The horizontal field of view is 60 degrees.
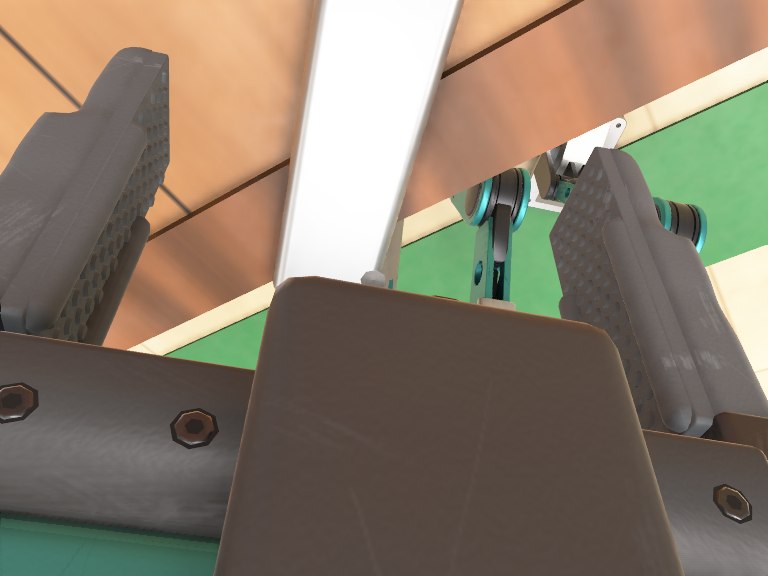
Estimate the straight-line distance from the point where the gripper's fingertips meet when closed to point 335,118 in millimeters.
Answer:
104

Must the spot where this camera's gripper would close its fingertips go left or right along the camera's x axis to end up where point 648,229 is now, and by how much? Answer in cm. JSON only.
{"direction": "right", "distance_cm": 5.3}

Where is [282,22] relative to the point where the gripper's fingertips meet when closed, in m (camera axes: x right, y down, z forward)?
(-0.036, -0.065, 0.087)

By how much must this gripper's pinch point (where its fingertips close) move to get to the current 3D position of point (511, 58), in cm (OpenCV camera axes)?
(4.8, -5.3, 8.9)

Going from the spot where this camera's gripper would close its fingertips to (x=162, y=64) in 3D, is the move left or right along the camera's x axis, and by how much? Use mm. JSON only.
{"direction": "left", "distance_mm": 44}

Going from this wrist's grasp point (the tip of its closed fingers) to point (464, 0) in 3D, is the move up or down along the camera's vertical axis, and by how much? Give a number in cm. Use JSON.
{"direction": "up", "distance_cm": 6.6}

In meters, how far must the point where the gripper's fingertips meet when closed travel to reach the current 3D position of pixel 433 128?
0.117

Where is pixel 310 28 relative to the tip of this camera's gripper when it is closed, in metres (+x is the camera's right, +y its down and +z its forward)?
(-0.025, -0.060, 0.079)

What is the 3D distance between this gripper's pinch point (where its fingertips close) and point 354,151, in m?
0.110

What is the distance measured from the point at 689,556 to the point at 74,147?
10.5 cm

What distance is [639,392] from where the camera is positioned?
0.379ft

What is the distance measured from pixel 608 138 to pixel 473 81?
96.3cm

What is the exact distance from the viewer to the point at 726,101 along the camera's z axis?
1096mm

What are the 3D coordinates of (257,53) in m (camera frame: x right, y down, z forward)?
(-0.048, -0.089, 0.251)

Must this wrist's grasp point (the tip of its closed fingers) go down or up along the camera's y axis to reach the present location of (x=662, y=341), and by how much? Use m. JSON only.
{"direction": "down", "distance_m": 0.040}

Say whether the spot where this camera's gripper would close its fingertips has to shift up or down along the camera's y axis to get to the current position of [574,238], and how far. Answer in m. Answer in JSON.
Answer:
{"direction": "down", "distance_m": 0.020}

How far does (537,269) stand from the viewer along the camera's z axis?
1.368 meters

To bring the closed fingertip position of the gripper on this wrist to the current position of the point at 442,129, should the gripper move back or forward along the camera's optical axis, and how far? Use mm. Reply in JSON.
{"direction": "forward", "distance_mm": 111}

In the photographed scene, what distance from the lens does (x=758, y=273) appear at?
137.1 cm

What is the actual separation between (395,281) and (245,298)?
1.888 feet
